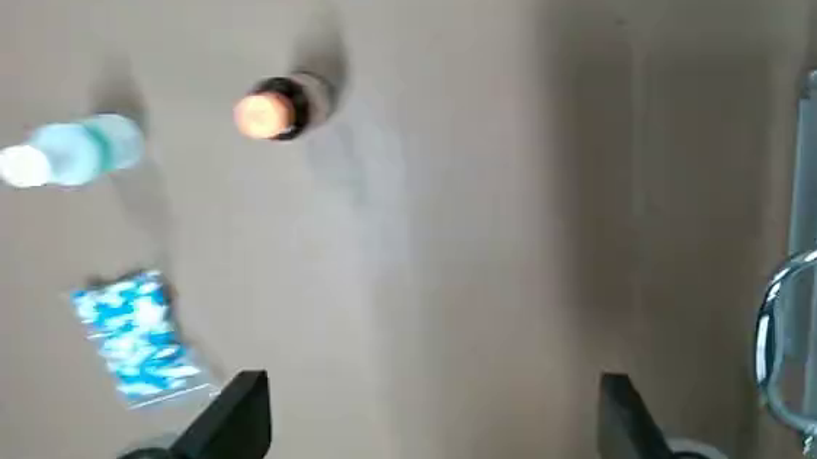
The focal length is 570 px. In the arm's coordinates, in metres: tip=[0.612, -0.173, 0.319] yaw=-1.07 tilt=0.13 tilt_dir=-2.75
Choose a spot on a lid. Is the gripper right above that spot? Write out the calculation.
Lid: at (23, 163)
Going straight down, the gripper lands at: (469, 163)
Gap right in the picture ≈ -0.300 m
Gap up in the picture ≈ 0.018 m
Picture right, in the arm's axes = (cos(yaw), sin(yaw)) = (cos(-1.07), sin(-1.07)) = (0.480, -0.877)
Picture up, in the arm's axes = (-sin(yaw), cos(yaw)) = (0.877, 0.480)
Move = gap right * picture right + gap up * picture up = -0.300 * (0.480, -0.877) + 0.018 * (0.877, 0.480) = (-0.128, 0.272) m
Goal = tip + move = (0.612, -0.173) + (-0.128, 0.272) = (0.484, 0.099) m
Length of the move = sqrt((-0.128)^2 + 0.272^2) = 0.301 m
Lined up (within 0.02 m)? 0.301 >= 0.02, so no
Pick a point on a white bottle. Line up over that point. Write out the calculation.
White bottle: at (69, 154)
Going straight down, the gripper lands at: (469, 163)
Gap right in the picture ≈ -0.286 m
Gap up in the picture ≈ 0.020 m
Picture right, in the arm's axes = (cos(yaw), sin(yaw)) = (cos(-1.07), sin(-1.07)) = (0.480, -0.877)
Picture up, in the arm's axes = (-sin(yaw), cos(yaw)) = (0.877, 0.480)
Move = gap right * picture right + gap up * picture up = -0.286 * (0.480, -0.877) + 0.020 * (0.877, 0.480) = (-0.120, 0.260) m
Goal = tip + move = (0.612, -0.173) + (-0.120, 0.260) = (0.492, 0.087) m
Length of the move = sqrt((-0.120)^2 + 0.260^2) = 0.286 m
Lined up already (within 0.02 m)? 0.286 >= 0.02, so no
